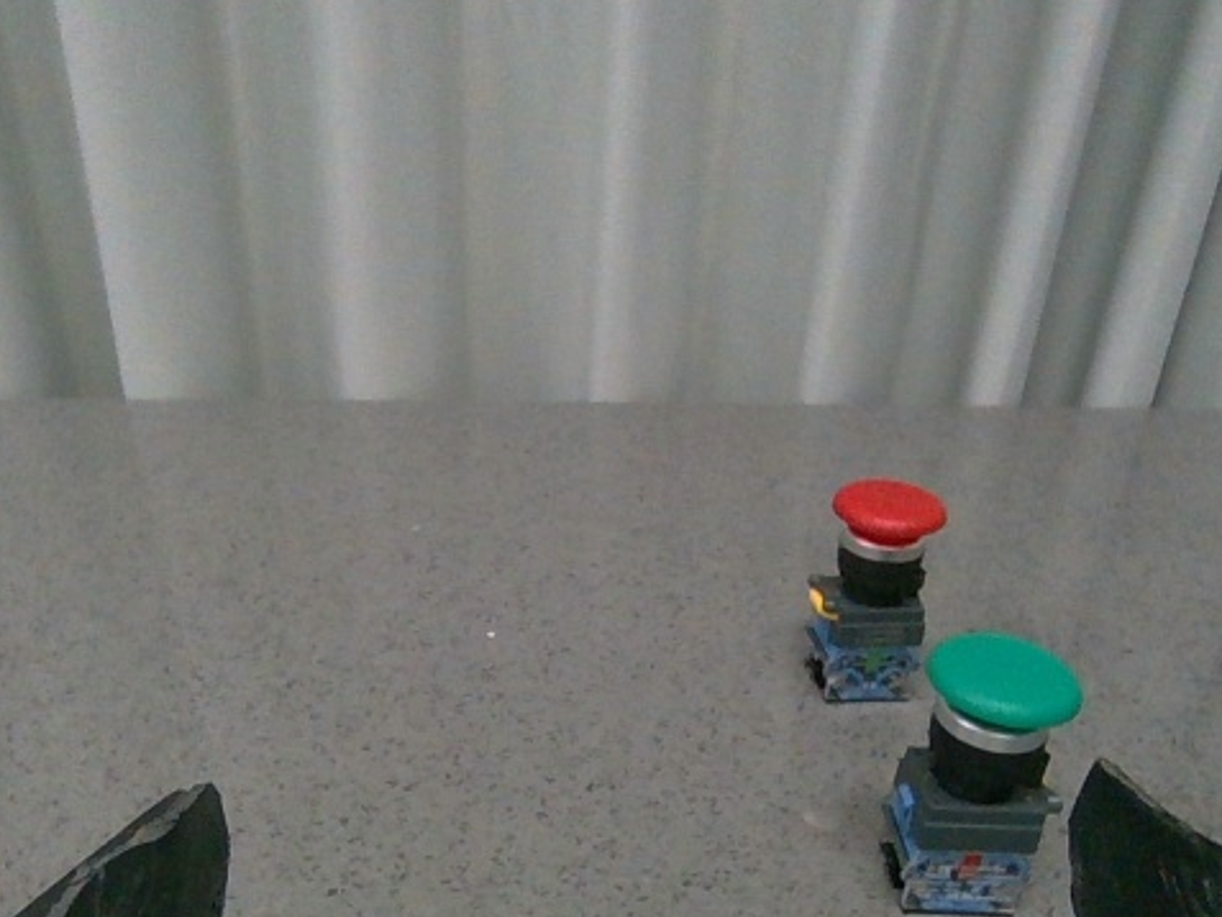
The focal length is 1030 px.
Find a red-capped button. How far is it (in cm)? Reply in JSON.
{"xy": [887, 513], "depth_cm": 34.4}
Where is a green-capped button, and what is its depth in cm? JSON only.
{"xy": [995, 680], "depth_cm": 26.2}
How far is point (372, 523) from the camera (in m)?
0.501
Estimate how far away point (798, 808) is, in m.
0.326
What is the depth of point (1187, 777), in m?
0.344
